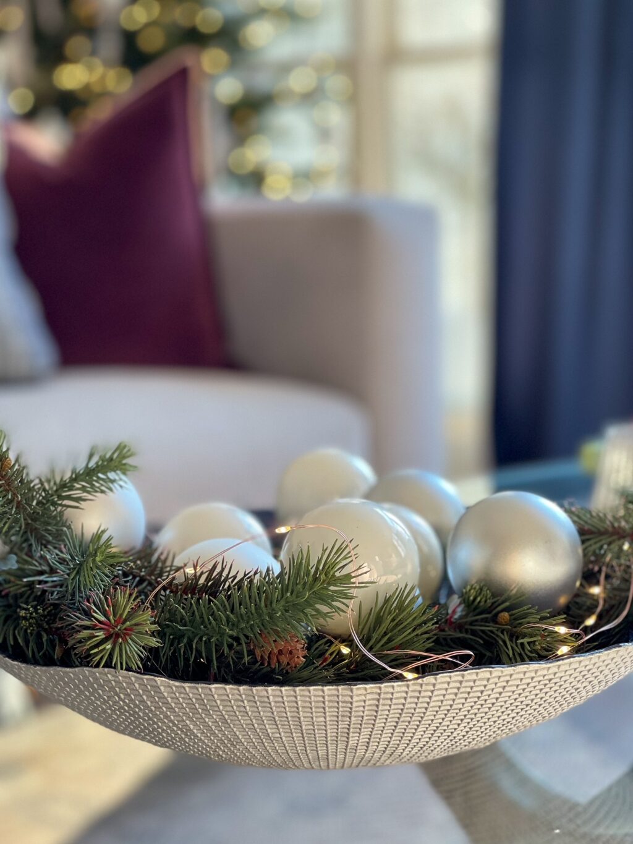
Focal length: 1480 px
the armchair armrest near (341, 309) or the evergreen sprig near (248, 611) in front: the evergreen sprig
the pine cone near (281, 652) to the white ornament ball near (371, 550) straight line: 0.08 metres
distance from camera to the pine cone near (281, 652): 0.77 metres
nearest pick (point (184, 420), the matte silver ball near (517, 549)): the matte silver ball near (517, 549)
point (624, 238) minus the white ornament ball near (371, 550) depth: 1.91 metres
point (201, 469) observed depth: 1.73 metres
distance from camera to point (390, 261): 2.03 metres
